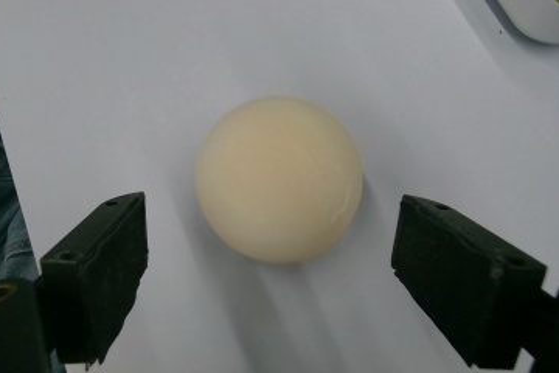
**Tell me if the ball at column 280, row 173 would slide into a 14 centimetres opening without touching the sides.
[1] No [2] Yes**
2

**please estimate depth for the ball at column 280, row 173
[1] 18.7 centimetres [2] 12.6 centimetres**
2

